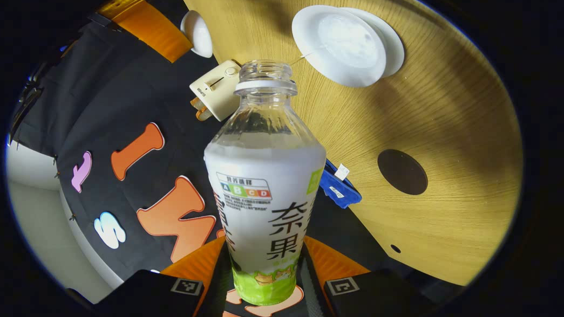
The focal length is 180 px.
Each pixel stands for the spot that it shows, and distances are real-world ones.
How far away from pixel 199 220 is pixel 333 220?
44.1 cm

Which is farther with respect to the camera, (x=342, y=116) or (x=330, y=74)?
(x=342, y=116)

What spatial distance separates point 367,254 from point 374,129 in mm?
559

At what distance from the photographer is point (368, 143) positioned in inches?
10.76

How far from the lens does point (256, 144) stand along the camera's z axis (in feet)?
0.226

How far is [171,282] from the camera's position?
0.171 ft

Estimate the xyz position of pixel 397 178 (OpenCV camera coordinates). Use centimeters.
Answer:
(21.2, 3.8, 26.2)

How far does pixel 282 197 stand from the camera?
0.071 meters

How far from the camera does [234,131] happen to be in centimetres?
7.5

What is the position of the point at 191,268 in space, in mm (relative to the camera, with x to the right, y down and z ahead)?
(-55, 79, 76)

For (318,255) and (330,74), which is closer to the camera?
(318,255)

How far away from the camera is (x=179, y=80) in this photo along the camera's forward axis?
1.470 feet

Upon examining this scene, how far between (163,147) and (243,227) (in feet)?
1.908

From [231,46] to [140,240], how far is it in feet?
2.773

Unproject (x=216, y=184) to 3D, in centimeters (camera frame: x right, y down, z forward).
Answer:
(-3.0, 1.4, 7.5)

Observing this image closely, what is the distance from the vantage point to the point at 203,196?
1.628ft

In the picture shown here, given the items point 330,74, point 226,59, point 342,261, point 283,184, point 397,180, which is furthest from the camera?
point 226,59

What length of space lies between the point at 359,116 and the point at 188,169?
51.5cm

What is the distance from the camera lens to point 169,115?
463 mm

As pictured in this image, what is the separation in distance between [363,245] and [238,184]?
0.651 meters

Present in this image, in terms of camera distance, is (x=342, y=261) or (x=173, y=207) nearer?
(x=342, y=261)

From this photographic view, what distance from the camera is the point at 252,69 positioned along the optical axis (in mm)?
80

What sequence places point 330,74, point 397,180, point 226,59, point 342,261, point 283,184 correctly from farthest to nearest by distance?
point 226,59
point 397,180
point 330,74
point 342,261
point 283,184
